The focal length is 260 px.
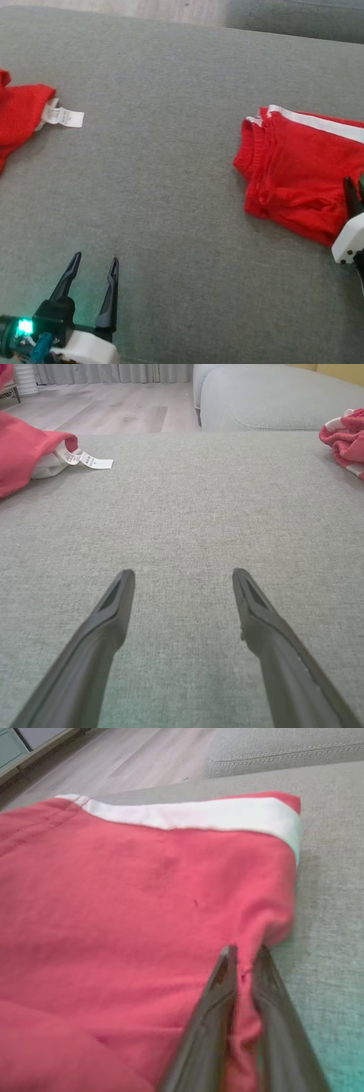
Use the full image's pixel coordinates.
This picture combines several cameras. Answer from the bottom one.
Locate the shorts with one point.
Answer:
(91, 906)

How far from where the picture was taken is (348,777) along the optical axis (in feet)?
0.544

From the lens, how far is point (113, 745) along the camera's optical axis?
2.151 meters

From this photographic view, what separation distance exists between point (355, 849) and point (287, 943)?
0.065m

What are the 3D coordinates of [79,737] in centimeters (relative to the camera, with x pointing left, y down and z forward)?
(92.8, -159.5, 272.3)

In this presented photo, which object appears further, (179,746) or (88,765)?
(88,765)

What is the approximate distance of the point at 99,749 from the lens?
2224 millimetres

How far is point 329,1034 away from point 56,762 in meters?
2.759

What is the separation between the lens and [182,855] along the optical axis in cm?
13.8

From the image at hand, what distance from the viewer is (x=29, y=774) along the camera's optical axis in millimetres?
2341

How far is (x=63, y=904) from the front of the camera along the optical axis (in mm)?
140

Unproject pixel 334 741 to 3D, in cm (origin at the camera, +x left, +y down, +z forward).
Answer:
(-20.1, -22.9, 32.0)

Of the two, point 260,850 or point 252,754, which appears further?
point 252,754

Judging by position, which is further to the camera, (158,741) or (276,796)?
(158,741)

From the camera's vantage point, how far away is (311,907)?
0.103m

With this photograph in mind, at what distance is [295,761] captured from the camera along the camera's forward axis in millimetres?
350

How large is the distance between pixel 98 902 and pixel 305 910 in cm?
9.8

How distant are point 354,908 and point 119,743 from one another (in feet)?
8.085
